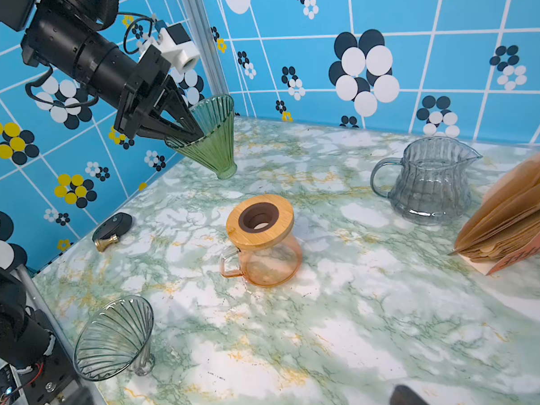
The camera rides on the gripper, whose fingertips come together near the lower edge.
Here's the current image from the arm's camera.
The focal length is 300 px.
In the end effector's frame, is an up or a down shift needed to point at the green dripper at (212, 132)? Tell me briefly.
It's up.
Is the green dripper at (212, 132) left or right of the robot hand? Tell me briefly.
Should be left.
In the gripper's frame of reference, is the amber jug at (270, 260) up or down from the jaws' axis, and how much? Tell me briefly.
Go 7.1 in down.
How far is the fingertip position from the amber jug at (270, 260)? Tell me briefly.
Estimated at 16.2 in.
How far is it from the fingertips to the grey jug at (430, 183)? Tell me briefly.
Close to 17.1 in.
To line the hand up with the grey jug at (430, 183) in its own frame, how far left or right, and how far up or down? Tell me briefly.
Move the gripper 10.6 in right and 1.8 in down.
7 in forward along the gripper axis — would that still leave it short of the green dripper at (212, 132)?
Yep
